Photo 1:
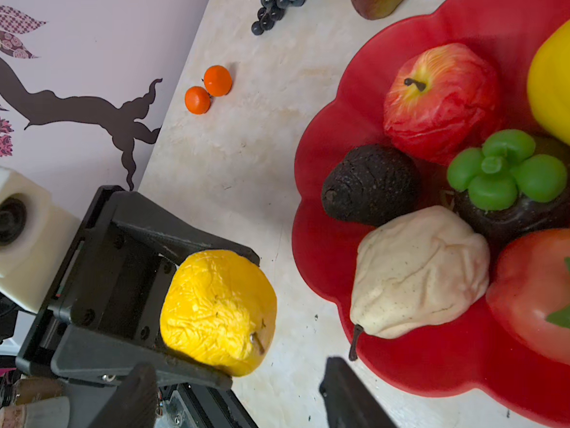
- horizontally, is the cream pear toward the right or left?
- right
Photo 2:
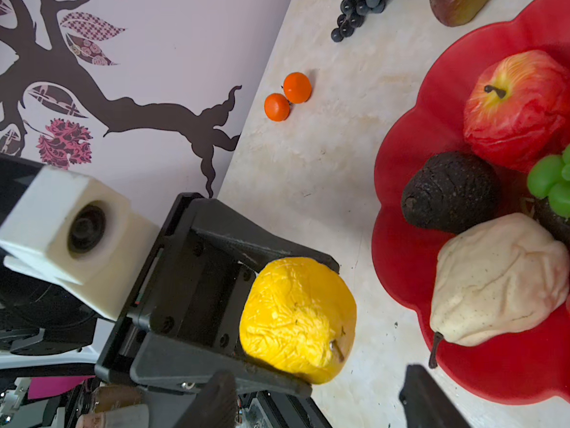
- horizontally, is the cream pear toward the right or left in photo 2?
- right
